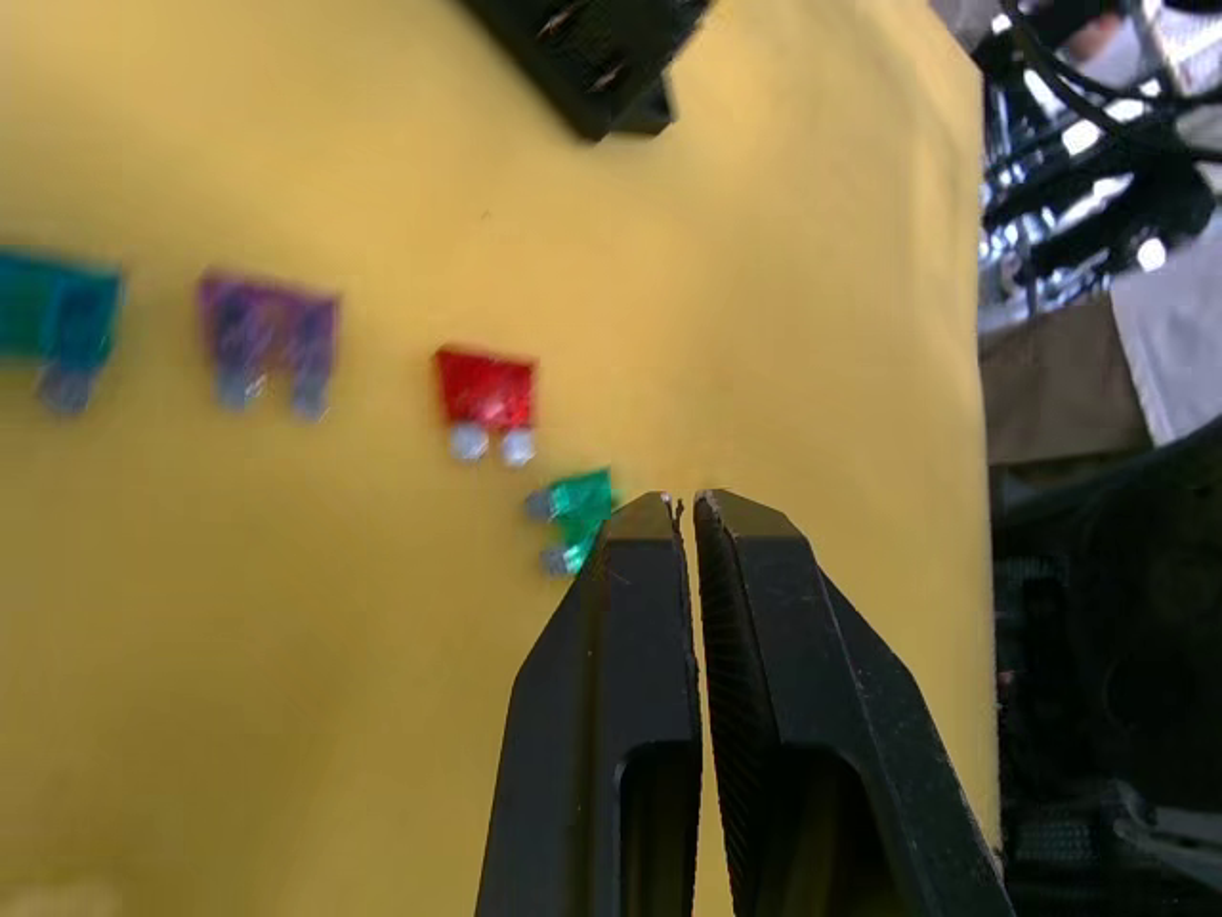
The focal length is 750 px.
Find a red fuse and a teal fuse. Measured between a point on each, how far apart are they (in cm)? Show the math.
Red fuse: at (485, 390), depth ≈ 13.4 cm
Teal fuse: at (58, 306), depth ≈ 9.5 cm
Offset in the image plane ≈ 4.9 cm
Depth offset = 13.4 - 9.5 = 3.9 cm
Total distance = sqrt(offset in the image plane^2 + depth offset^2) = sqrt(4.9^2 + 3.9^2) = 6.3 cm
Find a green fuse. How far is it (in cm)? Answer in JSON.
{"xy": [579, 501], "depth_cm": 14.0}
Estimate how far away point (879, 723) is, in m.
0.061
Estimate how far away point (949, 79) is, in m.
0.442
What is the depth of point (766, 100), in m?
0.260
